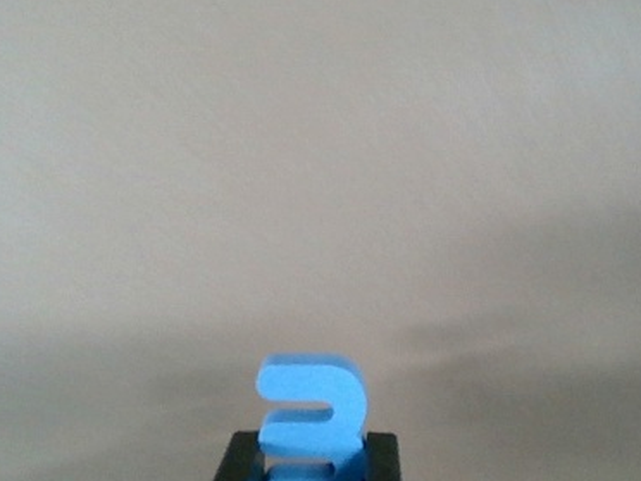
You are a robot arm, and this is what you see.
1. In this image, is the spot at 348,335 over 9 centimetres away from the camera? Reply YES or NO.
YES.
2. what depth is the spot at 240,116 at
Around 22.4 centimetres.
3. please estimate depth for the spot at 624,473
Around 22.6 centimetres.
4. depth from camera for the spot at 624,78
Around 21.8 centimetres.
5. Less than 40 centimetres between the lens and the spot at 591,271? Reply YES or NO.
YES.
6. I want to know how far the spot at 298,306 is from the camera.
Around 22.7 centimetres.
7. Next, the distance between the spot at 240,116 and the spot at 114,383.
Around 10.0 centimetres.
